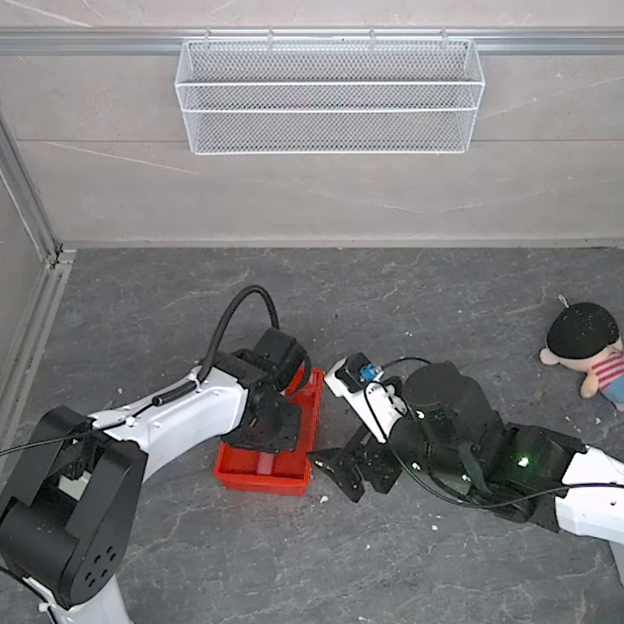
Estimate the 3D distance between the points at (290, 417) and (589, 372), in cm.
50.0
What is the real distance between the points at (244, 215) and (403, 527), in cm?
63.6
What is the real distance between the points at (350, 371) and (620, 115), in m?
0.745
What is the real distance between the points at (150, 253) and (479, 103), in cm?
68.1
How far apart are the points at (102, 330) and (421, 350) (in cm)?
56.0
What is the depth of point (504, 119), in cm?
105.6
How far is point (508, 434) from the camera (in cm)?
60.2
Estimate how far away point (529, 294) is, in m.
1.163
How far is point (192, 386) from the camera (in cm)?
60.7
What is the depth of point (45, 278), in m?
1.252
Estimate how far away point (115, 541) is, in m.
0.496
